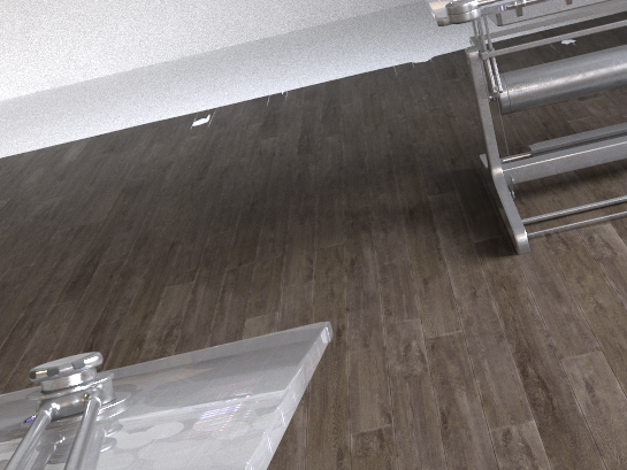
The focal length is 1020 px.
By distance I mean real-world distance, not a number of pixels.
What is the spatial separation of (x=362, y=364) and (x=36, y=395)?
157 centimetres

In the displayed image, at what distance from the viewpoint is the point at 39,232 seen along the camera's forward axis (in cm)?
469

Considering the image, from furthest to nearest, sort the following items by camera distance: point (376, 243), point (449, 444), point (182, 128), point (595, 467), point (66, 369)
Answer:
point (182, 128)
point (376, 243)
point (449, 444)
point (595, 467)
point (66, 369)

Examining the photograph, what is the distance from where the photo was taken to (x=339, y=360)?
2.85 m

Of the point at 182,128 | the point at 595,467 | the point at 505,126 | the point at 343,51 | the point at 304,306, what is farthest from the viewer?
the point at 343,51

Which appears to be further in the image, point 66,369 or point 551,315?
point 551,315

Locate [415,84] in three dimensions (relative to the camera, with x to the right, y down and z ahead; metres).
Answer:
(0.56, -0.82, 5.52)

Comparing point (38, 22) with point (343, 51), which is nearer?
point (343, 51)

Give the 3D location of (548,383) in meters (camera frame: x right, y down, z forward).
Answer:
(0.57, 0.36, 2.46)

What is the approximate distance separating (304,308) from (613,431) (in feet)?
4.07

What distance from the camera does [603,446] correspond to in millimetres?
2179

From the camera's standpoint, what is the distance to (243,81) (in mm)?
6718

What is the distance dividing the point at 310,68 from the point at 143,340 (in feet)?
11.8

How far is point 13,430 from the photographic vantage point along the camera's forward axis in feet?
4.33

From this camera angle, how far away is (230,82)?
22.3 ft

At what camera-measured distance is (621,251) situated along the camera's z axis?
119 inches

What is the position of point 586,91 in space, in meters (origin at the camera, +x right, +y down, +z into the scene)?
(0.98, -0.52, 3.62)

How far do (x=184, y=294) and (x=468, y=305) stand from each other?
3.59 ft

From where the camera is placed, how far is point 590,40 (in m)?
5.47

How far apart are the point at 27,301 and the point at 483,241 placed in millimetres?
1743

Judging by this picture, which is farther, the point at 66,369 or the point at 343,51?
the point at 343,51

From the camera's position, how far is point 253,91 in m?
6.35

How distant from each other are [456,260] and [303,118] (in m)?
2.32
